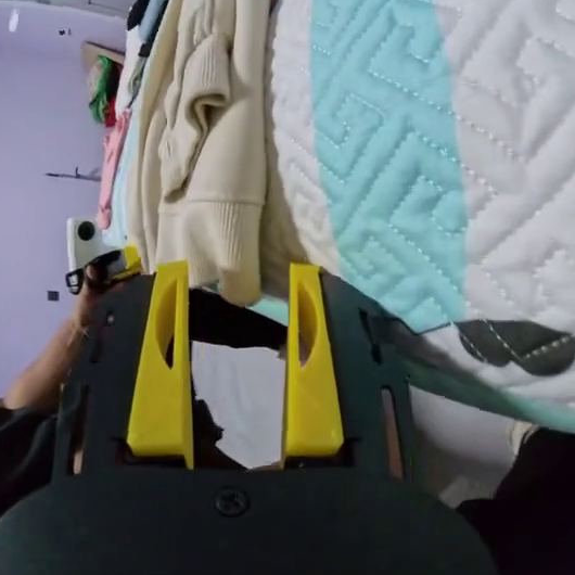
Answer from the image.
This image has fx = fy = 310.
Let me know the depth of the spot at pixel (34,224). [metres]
~2.13 meters
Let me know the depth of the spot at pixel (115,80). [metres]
~1.97 meters
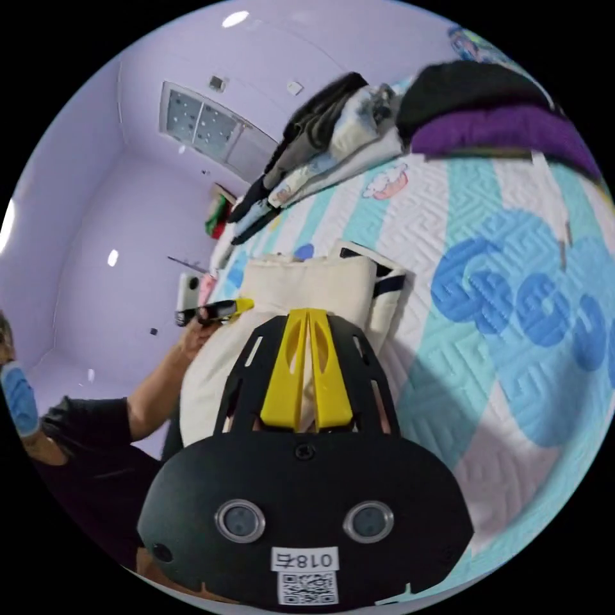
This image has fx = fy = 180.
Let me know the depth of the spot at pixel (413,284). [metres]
~0.15 meters
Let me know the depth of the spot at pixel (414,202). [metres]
~0.17 meters
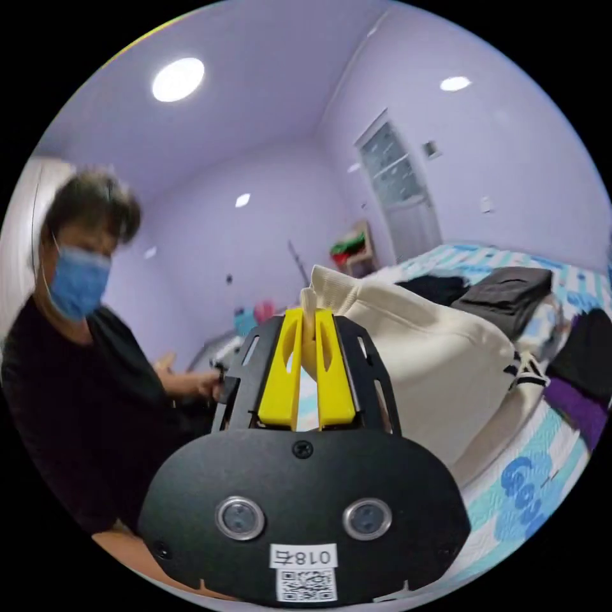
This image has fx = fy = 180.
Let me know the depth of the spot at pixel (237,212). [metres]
~2.55 meters
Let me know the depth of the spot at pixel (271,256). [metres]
~2.76 meters
